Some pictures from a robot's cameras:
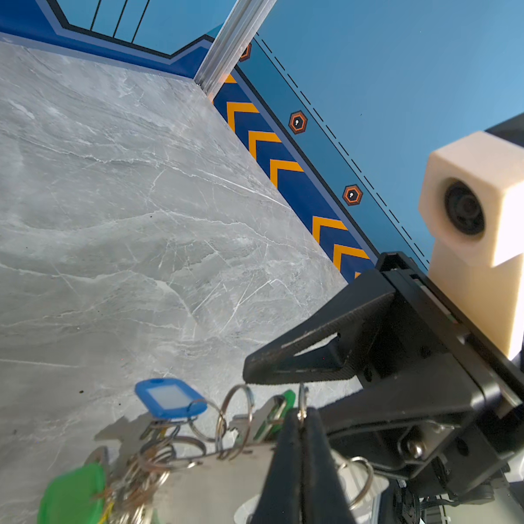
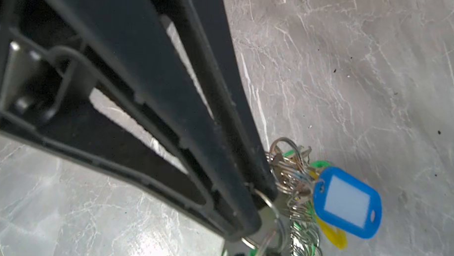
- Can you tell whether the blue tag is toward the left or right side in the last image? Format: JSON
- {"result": "right"}
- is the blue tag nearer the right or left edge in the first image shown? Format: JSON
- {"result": "left"}
